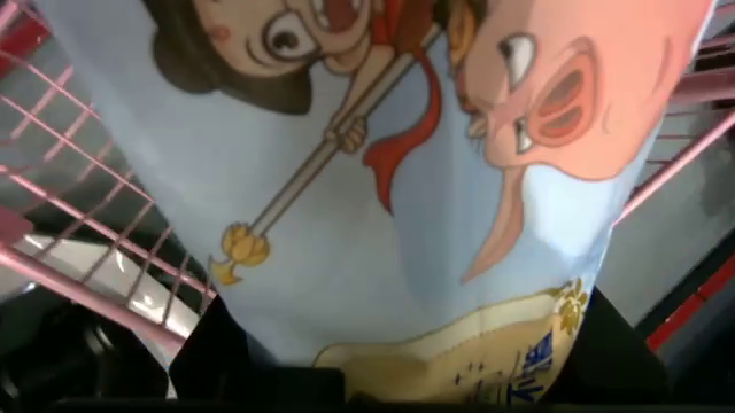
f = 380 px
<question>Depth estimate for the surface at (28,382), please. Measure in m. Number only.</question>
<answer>0.653</answer>
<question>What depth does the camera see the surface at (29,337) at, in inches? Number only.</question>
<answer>25.7</answer>
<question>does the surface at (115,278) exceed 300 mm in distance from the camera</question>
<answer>Yes</answer>
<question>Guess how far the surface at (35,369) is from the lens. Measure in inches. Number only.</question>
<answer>25.9</answer>
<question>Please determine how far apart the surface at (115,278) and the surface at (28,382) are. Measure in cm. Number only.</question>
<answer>24.5</answer>
